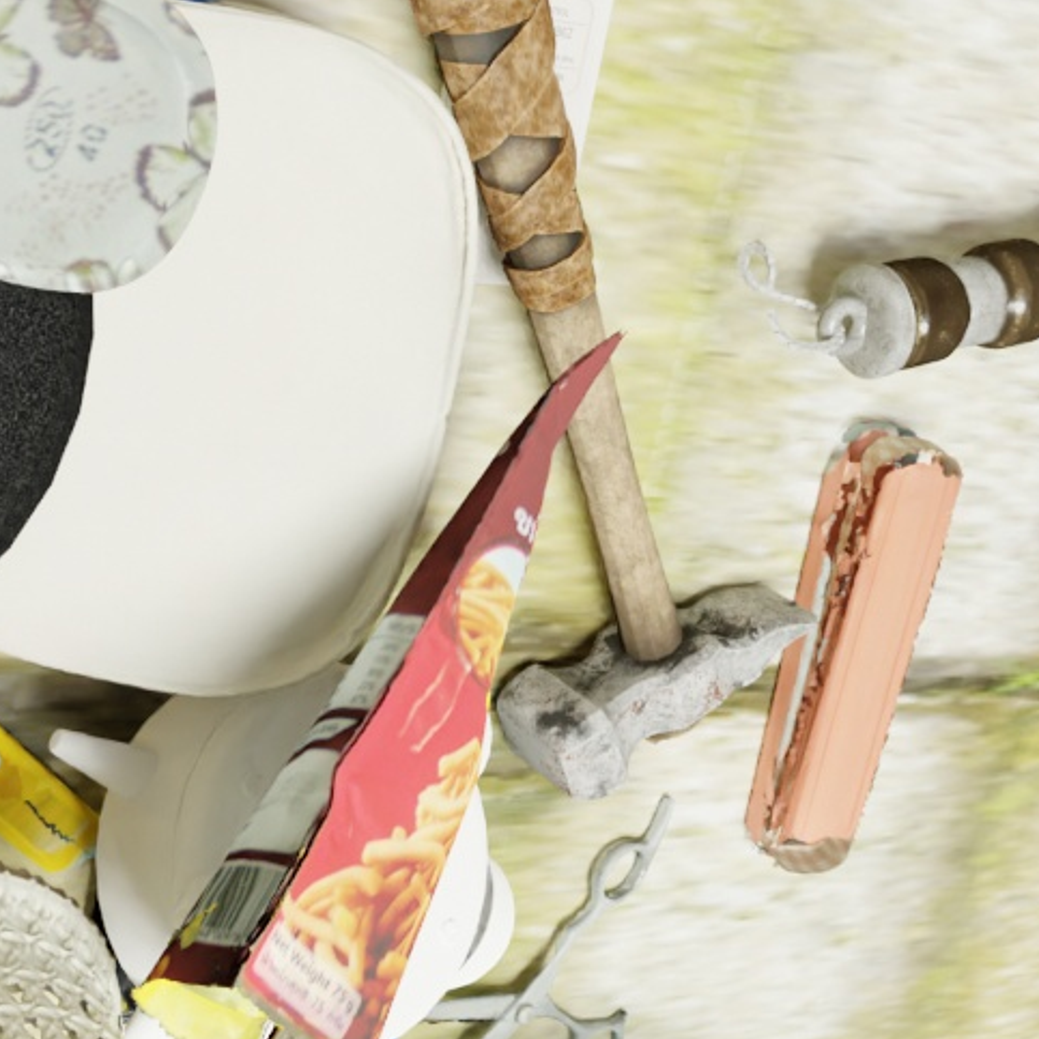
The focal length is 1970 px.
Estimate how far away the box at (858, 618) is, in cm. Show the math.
Endpoints: (904, 427), (790, 869)
Real size ≈ 17.8 cm
Size in pixels = √((904 - 790)² + (869 - 427)²) = 456 px
Depth = focal length × real size / size in pixels = 1970 × 17.8 / 456 = 76.9 cm
